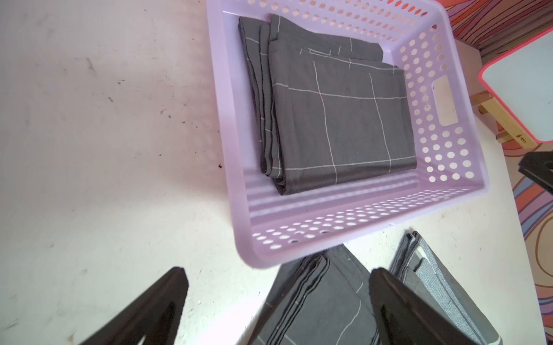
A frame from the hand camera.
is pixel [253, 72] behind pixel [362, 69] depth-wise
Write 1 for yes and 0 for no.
0
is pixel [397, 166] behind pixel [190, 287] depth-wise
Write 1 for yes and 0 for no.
1
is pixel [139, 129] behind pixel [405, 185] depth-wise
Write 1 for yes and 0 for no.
0
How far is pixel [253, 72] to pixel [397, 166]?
That's roughly 23.6cm.
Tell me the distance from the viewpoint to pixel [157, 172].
Its depth is about 17.4cm.
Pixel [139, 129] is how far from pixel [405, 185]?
Straight line: 35.9cm.
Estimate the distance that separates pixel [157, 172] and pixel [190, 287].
I get 10.1cm.
